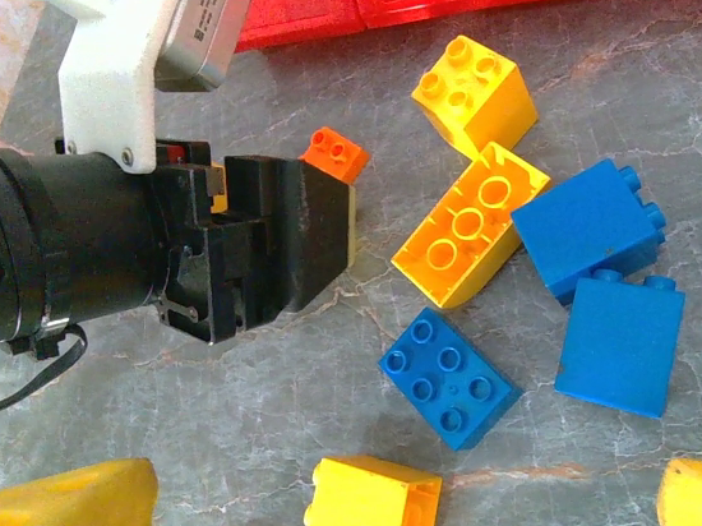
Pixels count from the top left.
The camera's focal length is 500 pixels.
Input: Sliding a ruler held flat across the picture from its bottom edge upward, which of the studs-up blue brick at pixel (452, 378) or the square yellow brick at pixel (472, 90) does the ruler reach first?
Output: the studs-up blue brick
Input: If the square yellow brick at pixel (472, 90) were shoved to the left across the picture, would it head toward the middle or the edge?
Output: the middle
